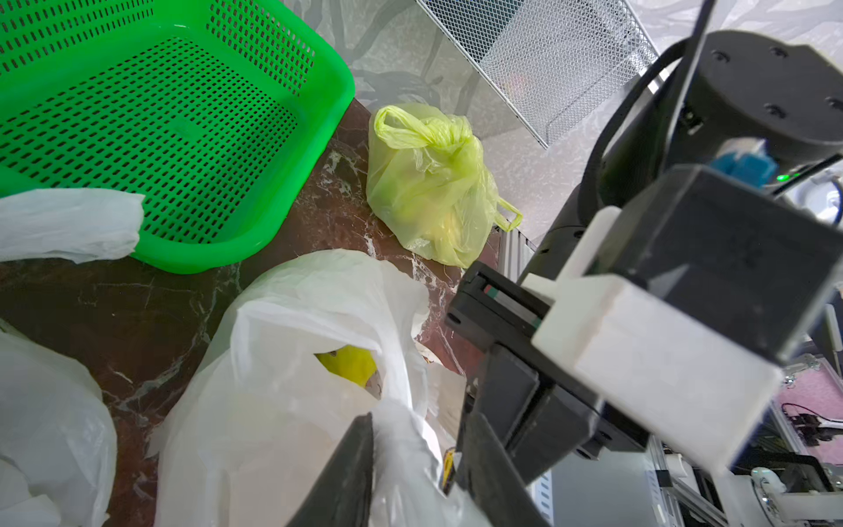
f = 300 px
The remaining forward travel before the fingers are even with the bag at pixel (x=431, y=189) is 36.6 cm.
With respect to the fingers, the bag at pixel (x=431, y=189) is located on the right.
